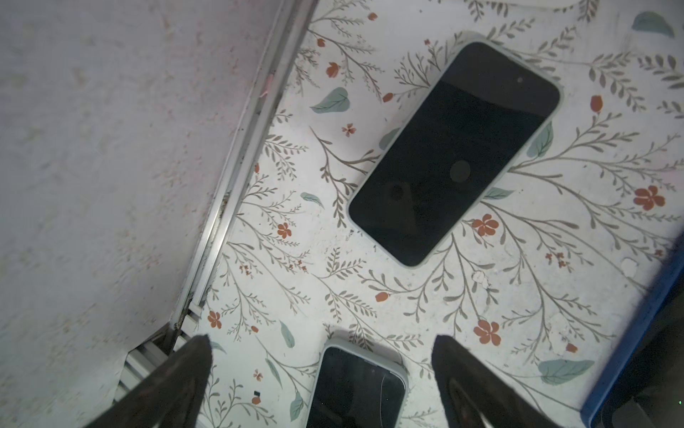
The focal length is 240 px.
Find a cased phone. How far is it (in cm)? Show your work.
Location: (359, 385)
Edge pixels: (316, 380), (400, 409)
Span in pixels = √((400 − 316)² + (409 − 380)²) = 89 px
Actual span ≈ 7.1 cm
Distance = focal length × actual span / span in pixels = 240 × 7.1 / 89 = 19.1 cm
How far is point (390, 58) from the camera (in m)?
0.189
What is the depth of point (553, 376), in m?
0.170
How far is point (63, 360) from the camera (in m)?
0.223
